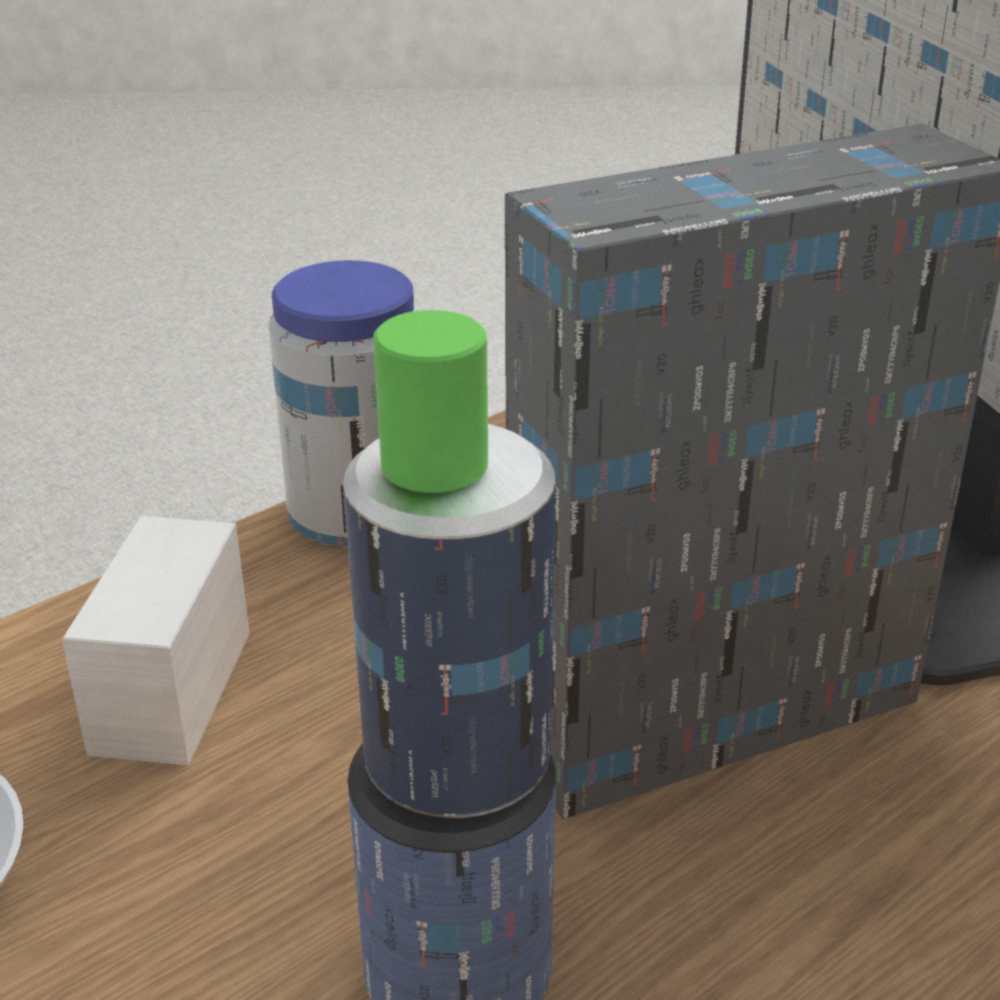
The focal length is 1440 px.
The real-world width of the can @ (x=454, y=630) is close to 2.5 inches.
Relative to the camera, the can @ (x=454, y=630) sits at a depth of 17.4 inches.
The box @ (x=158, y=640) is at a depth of 25.0 inches.
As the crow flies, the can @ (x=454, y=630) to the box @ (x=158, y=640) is 9.4 inches.
